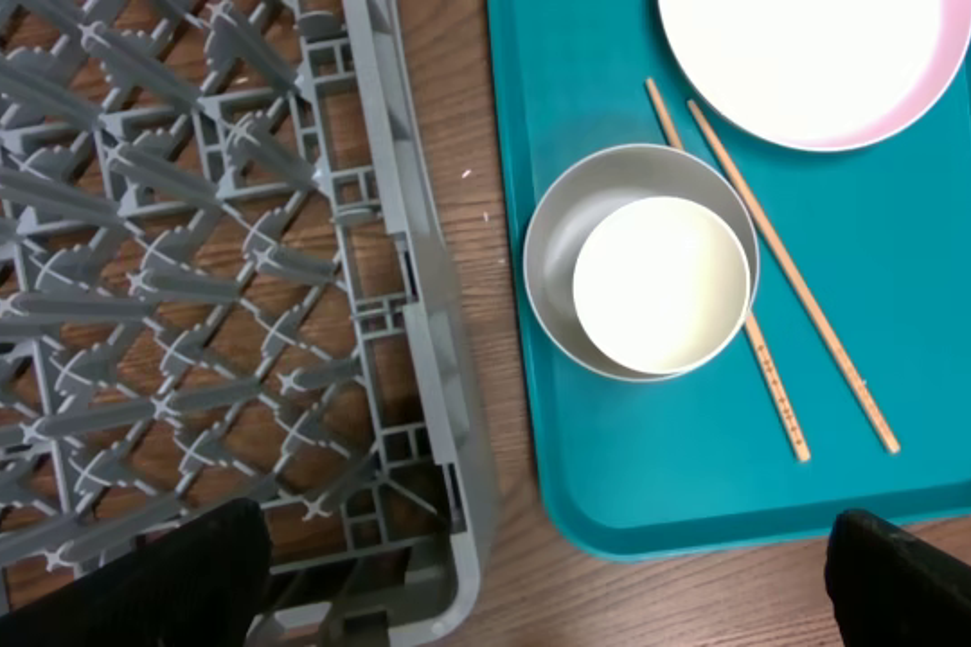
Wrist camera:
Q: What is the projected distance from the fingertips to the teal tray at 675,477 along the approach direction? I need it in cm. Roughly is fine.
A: It's 20cm.
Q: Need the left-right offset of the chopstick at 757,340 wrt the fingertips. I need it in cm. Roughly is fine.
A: 12cm to the right or so.
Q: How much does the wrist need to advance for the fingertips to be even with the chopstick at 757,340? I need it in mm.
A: About 232mm.
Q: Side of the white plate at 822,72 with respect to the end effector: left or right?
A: Going by the photo, right.
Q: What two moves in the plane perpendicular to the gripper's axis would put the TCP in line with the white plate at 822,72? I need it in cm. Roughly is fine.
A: In the gripper's frame, pointing the fingers straight at the white plate at 822,72 calls for a shift of 16cm to the right and 6cm up.
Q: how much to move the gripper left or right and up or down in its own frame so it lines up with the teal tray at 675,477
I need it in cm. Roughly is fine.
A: To line the gripper up with the teal tray at 675,477 in its own frame, it should move 7cm to the right and 16cm down.
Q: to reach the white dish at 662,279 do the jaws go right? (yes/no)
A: yes
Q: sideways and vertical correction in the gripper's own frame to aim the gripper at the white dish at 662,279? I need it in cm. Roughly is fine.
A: The alignment correction needed for the white dish at 662,279 in the tool frame is 5cm to the right and 2cm down.
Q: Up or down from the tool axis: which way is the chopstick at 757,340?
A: For pointing at the chopstick at 757,340, the required vertical shift in gripper coordinates is down.
